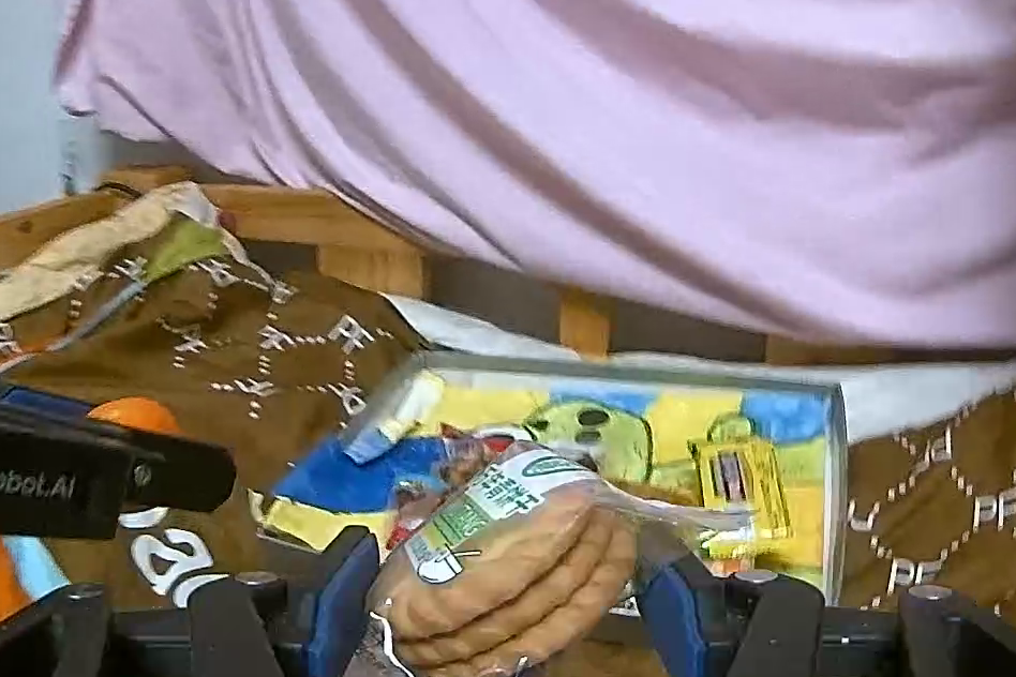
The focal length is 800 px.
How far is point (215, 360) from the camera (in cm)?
63.7
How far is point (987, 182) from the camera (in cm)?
56.5
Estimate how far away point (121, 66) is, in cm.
77.0
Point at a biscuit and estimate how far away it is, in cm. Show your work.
Location: (571, 572)
Opposite edges: (415, 669), (613, 534)
Span in the image = sqrt((613 - 415)^2 + (669 - 534)^2) = 240 px
True span: about 4.0 cm
Depth = focal length * true span / span in the image = 800 * 4.0 / 240 = 13.3 cm
